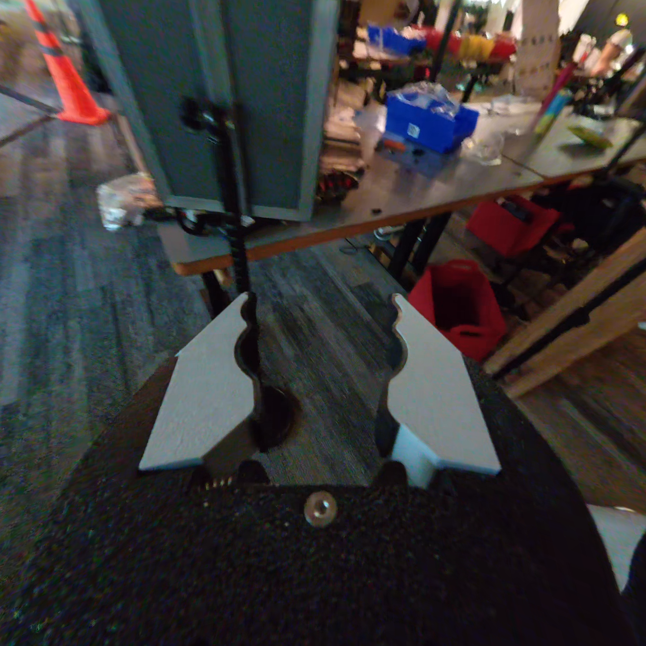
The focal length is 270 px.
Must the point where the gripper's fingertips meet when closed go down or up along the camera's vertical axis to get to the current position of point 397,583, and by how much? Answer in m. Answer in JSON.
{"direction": "down", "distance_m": 0.054}

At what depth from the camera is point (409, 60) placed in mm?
2214

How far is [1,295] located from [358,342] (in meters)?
1.68

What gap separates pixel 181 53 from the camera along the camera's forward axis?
279 millimetres

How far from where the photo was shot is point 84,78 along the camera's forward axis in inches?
117.99

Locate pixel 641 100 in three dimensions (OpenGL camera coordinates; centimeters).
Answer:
(109.5, 76.6, -93.1)

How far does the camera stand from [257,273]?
5.045 ft

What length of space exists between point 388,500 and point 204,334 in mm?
81

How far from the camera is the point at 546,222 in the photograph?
69.28 inches

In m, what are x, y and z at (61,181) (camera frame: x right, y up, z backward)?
(-1.780, 0.962, -1.847)

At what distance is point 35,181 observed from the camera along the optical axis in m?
1.81

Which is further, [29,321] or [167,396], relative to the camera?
[29,321]

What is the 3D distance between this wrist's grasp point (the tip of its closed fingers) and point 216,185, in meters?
0.36

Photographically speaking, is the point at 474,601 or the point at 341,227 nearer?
the point at 474,601

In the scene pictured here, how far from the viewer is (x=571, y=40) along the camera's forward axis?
12.670 feet

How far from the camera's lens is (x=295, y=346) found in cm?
128.1

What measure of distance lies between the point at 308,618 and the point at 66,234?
7.129ft

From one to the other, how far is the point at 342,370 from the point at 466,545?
1.20 m

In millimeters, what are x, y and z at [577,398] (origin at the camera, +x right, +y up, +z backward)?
(1207, -358, -1285)

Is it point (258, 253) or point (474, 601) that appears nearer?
point (474, 601)

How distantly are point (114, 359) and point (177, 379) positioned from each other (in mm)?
1349

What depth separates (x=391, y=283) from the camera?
162.8 cm

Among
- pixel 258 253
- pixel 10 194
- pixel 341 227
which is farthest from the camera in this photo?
pixel 10 194

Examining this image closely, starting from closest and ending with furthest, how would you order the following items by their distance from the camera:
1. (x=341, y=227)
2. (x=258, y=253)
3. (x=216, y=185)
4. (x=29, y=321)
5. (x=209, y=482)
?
(x=209, y=482)
(x=216, y=185)
(x=258, y=253)
(x=341, y=227)
(x=29, y=321)

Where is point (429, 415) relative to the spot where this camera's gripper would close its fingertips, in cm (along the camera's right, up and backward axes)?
(2.8, -3.9, 8.0)

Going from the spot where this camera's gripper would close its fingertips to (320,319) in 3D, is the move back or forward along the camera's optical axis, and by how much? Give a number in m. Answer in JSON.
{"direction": "forward", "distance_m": 1.239}

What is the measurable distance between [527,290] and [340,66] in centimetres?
213.5
